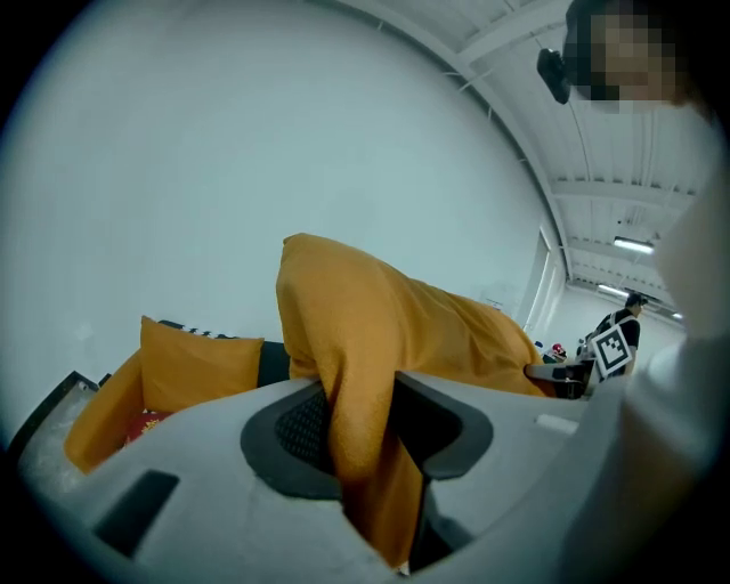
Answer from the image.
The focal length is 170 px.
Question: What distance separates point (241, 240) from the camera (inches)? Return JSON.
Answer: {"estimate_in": 24.0}

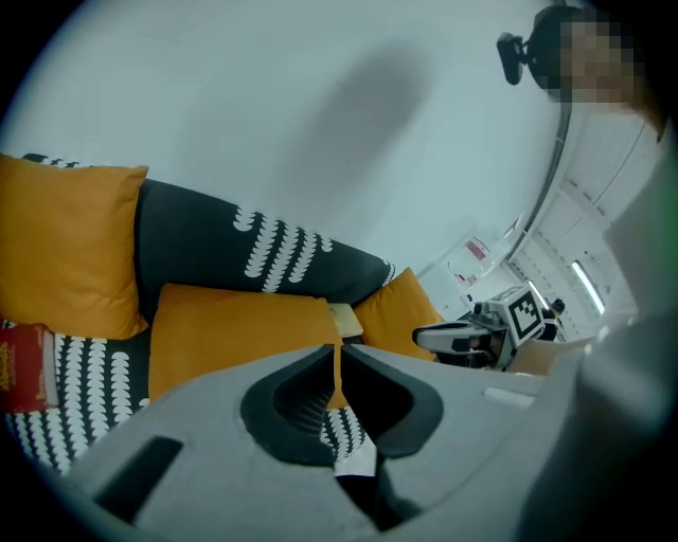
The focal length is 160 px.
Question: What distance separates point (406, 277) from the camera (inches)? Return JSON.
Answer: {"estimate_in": 29.4}

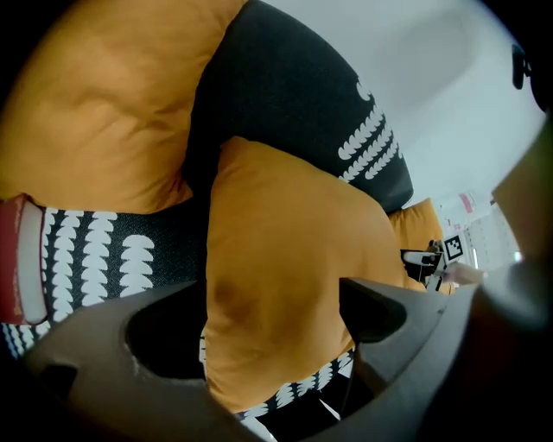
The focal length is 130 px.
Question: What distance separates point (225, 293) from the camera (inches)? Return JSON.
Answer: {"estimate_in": 4.1}

